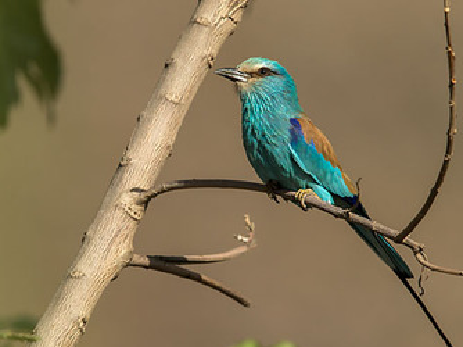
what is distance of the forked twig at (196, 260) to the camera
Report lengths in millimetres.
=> 1019 millimetres
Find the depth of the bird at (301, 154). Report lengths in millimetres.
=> 1263 millimetres
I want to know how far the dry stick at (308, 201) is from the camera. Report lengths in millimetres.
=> 946 millimetres
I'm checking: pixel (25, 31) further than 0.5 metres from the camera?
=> Yes
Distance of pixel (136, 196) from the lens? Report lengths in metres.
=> 0.975 metres
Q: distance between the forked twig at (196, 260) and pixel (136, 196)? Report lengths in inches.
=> 3.4 inches
